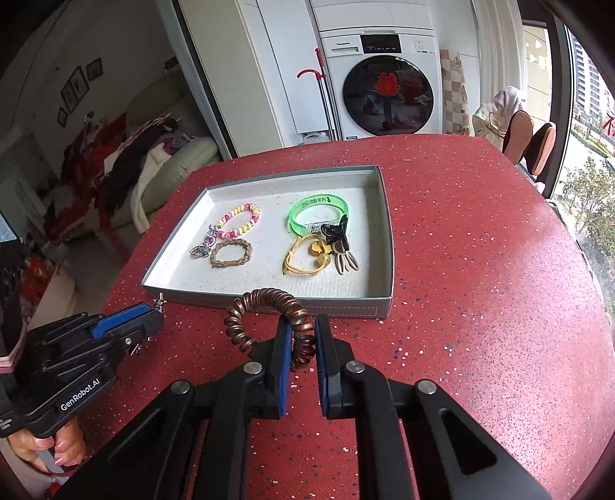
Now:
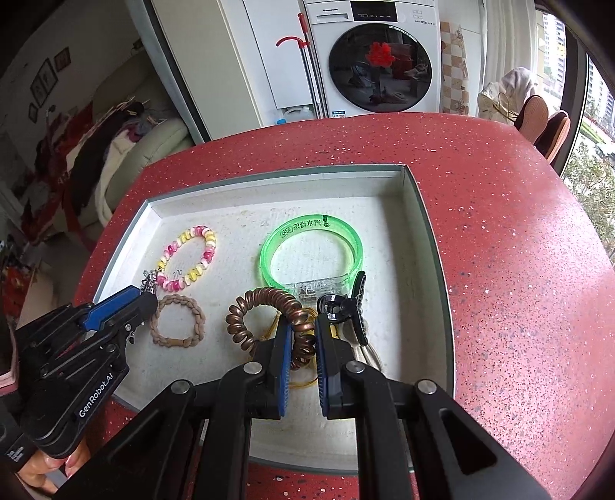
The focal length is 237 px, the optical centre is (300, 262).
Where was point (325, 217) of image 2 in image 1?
[328, 196]
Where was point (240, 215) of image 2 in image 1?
[275, 198]
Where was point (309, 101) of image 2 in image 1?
[326, 127]
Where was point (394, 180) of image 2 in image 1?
[372, 175]
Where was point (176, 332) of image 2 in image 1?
[230, 259]
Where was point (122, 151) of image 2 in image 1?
[158, 161]
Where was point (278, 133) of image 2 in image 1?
[299, 151]
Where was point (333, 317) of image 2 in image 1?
[329, 235]
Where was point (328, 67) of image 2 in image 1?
[342, 96]
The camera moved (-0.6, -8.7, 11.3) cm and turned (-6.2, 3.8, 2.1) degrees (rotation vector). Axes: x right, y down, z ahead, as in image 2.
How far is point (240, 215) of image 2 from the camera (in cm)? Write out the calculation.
In image 1: (275, 198)
Lens distortion: small
Corrected for the turn = (275, 198) rotated by (6.2, -3.8, -2.1) degrees = (255, 170)
Shift in y = 170 - 215 = -45 px
Pixels from centre = 170 - 262 = -92 px
Depth = (focal length * move down - pixels from centre * move ahead) / shift = (237 * (-8.7) - (-92) * 11.3) / (-45) = (-2061.9 - (-1039.6)) / (-45) = -1022.3 / (-45) = 22.7 cm
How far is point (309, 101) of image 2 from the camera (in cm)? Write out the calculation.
In image 1: (326, 127)
Lens distortion: too large to triangulate
Depth ~ 102.0 cm
